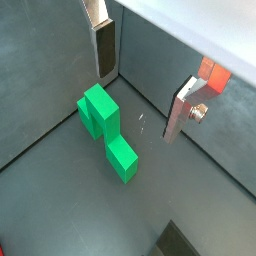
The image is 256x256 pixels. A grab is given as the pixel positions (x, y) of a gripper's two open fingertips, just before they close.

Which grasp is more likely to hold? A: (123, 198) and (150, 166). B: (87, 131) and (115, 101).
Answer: B

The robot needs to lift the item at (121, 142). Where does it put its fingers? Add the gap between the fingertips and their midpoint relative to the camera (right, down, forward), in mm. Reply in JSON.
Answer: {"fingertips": [[89, 135], [118, 104]], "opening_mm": 73, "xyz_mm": [-36, -14, 283]}

